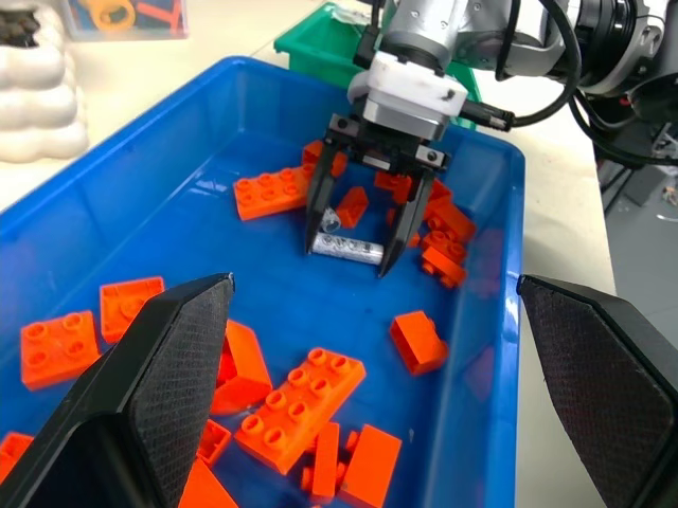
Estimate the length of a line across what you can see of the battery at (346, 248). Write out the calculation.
Real size ≈ 4.5 cm
Edge pixels: (313, 241), (383, 256)
Apparent size = √((383 − 313)² + (256 − 241)²) = 72 px
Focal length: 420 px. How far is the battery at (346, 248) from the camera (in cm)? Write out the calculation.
Depth = focal length × real size / apparent size = 420 × 4.5 / 72 = 26.2 cm
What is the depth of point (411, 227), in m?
0.261
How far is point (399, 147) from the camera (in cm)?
24.9
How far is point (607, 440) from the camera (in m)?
0.067
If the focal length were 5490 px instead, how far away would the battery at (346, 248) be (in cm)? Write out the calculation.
Depth = focal length × real size / apparent size = 5490 × 4.5 / 72 = 343.1 cm
